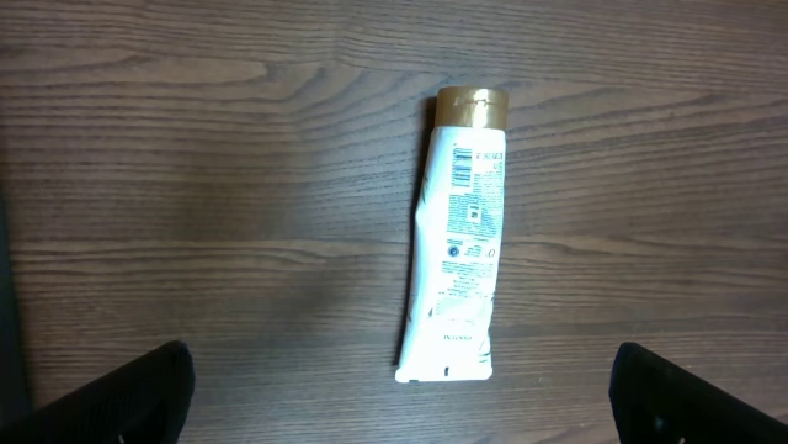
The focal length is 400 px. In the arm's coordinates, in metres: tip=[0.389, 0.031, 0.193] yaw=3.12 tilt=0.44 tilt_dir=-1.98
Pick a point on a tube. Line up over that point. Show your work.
Tube: pixel (445, 355)
Spot straight below the gripper: (346, 255)
Offset right in the picture ≈ 0.069 m
Offset up in the picture ≈ -0.071 m
Picture right, in the arm's axes = (cos(yaw), sin(yaw)) = (cos(3.12), sin(3.12)) = (-1.000, 0.022)
Picture up, in the arm's axes = (-sin(yaw), cos(yaw)) = (-0.022, -1.000)
Move = offset right × picture right + offset up × picture up = 0.069 × (-1.000, 0.022) + (-0.071) × (-0.022, -1.000) = (-0.067, 0.073) m
New position = tip + move = (0.389, 0.031) + (-0.067, 0.073) = (0.322, 0.104) m
Distance to move = √((-0.067)² + 0.073²) = 0.099 m
Lined up before the move (within 0.02 m)? 0.099 ≥ 0.02, so no
